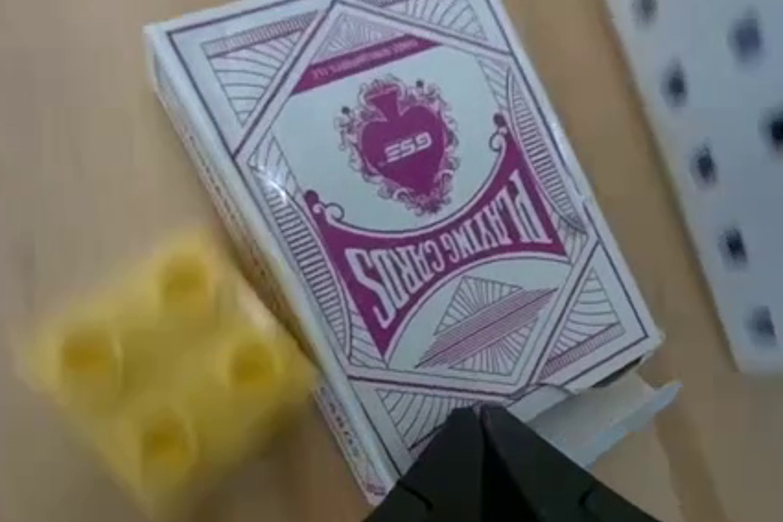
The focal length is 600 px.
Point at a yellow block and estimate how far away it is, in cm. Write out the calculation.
Pixel: (163, 369)
Edges: (82, 440), (259, 299)
Size in pixels = √((259 − 82)² + (440 − 299)²) = 226 px
Physical size ≈ 3.2 cm
Distance from the camera = focal length × physical size / size in pixels = 600 × 3.2 / 226 = 8.5 cm
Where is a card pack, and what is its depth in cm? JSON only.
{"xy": [409, 218], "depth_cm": 10.6}
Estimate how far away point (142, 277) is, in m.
0.087
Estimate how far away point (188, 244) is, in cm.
9.1
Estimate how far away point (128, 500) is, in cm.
10.1
